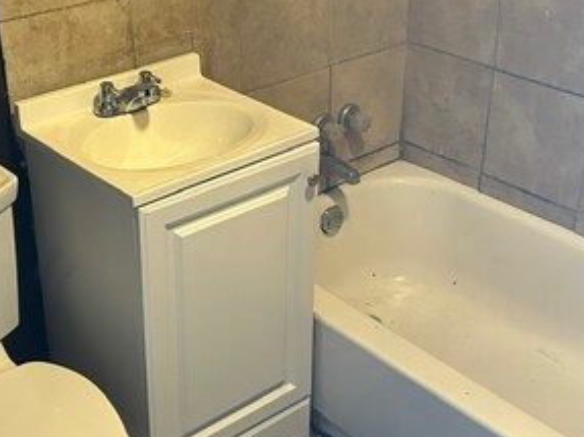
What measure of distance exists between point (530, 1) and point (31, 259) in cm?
124

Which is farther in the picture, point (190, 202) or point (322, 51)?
point (322, 51)

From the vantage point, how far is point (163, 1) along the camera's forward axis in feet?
6.93

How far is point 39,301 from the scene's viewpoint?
2168 millimetres

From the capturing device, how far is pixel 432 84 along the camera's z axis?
2.65 metres

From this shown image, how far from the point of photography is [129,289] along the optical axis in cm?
186

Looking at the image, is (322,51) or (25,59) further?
(322,51)

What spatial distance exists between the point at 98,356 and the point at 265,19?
0.83 metres

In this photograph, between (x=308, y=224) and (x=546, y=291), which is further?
(x=546, y=291)

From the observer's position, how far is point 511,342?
99.3 inches

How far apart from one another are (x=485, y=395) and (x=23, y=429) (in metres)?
0.85

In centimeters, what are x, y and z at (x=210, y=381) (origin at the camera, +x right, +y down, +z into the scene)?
(-16, 32, 205)

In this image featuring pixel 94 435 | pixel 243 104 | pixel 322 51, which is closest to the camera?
pixel 94 435

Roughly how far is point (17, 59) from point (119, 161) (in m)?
0.28

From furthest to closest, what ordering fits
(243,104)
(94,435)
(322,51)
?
(322,51)
(243,104)
(94,435)

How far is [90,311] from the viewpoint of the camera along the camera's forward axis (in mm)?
2004

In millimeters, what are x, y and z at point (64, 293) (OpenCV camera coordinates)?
(-455, 150, 2064)

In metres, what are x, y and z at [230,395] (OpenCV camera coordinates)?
(-0.12, 0.36, 2.10)

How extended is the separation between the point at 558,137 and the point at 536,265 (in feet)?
1.03

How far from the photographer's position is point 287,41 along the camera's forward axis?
238 centimetres

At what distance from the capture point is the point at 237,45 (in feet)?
7.50

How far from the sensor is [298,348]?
7.19 ft

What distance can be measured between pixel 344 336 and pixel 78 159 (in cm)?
68
